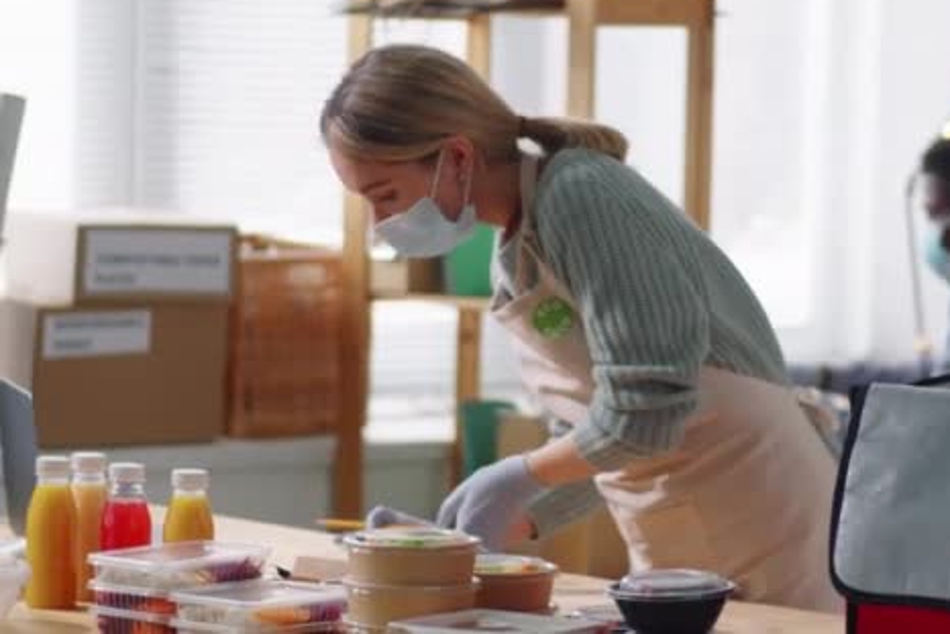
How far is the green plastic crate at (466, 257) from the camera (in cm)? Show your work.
Edge pixels: (477, 226), (477, 297)
Actual span ≈ 13.0 cm
Span in the image = 297 − 226 = 71 px
Focal length ≈ 3170 px
Depth = focal length × actual span ÷ span in the image = 3170 × 13.0 ÷ 71 = 580.4 cm
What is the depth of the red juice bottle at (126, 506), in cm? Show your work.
Edge pixels: (126, 462), (126, 548)
Actual span ≈ 9.2 cm
Span in the image = 548 − 462 = 86 px
Depth = focal length × actual span ÷ span in the image = 3170 × 9.2 ÷ 86 = 339.1 cm
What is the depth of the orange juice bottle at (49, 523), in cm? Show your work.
Edge pixels: (50, 455), (49, 610)
Actual span ≈ 16.4 cm
Span in the image = √((50 − 49)² + (610 − 455)²) = 155 px
Depth = focal length × actual span ÷ span in the image = 3170 × 16.4 ÷ 155 = 335.4 cm
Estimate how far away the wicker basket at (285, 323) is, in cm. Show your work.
Edge pixels: (289, 241), (281, 438)
Actual span ≈ 35.9 cm
Span in the image = √((289 − 281)² + (438 − 241)²) = 197 px
Depth = focal length × actual span ÷ span in the image = 3170 × 35.9 ÷ 197 = 577.7 cm
